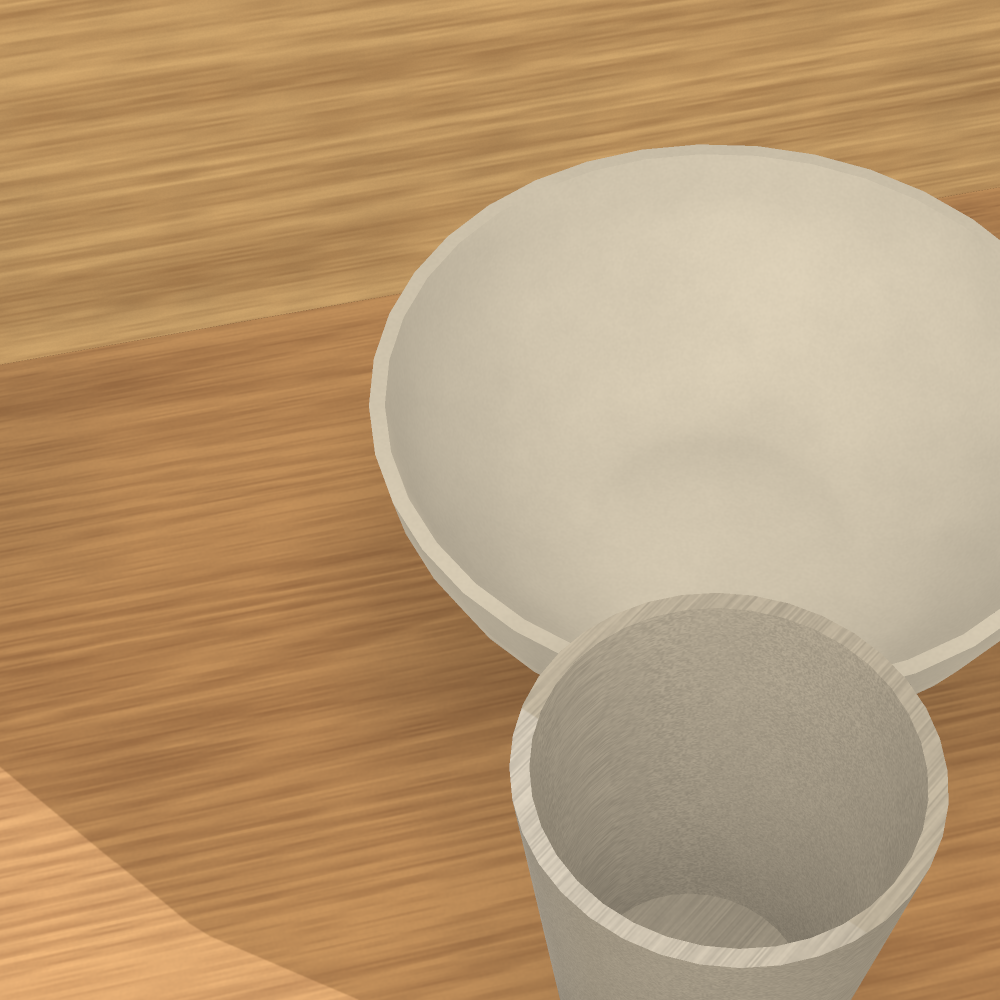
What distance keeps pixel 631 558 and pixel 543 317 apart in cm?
5.6

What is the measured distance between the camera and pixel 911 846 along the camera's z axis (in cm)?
33.6

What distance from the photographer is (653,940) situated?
319 mm

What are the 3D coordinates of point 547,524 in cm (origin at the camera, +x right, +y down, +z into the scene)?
(1.0, 0.5, 46.0)

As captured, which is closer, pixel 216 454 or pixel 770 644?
pixel 770 644

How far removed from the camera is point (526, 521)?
0.459m

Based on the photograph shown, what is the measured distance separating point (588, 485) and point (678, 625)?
11.3 cm

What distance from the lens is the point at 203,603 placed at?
45.4 centimetres

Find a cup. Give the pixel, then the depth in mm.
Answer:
(723, 803), 389 mm

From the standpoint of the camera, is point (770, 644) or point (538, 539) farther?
point (538, 539)

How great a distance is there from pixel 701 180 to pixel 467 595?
123mm

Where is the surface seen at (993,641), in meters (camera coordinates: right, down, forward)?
(0.087, 0.025, 0.397)

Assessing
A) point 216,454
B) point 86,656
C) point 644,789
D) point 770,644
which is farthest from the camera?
point 216,454

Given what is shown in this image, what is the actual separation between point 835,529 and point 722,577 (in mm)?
27

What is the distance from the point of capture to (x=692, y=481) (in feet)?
1.538

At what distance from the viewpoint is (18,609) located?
17.83 inches

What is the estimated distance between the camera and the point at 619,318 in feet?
1.572

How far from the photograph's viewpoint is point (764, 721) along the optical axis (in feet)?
1.221
